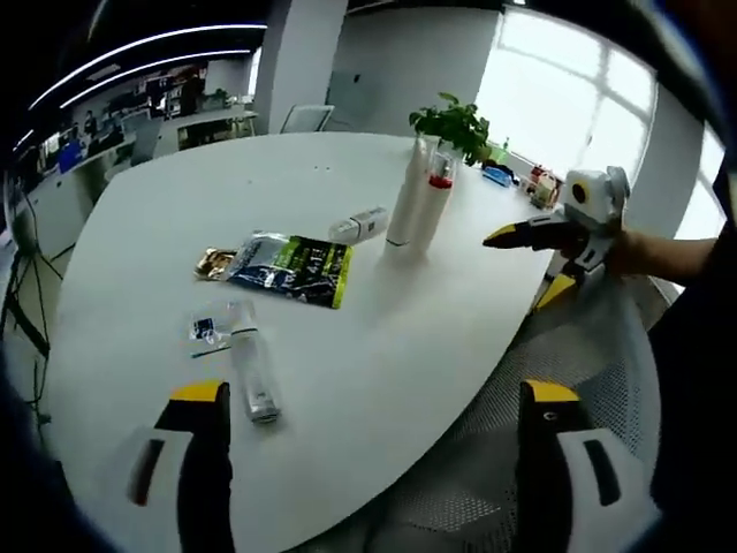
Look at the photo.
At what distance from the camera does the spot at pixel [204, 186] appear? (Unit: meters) Depth: 0.455 m.
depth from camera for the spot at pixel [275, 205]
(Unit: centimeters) Estimated at 43.1 cm.
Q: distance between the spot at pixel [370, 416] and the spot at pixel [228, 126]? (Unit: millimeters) approx 3563 mm
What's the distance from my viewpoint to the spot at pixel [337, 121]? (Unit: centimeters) 314.4 cm, roughly.
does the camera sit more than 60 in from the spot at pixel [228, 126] Yes
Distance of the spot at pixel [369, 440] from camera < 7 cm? No
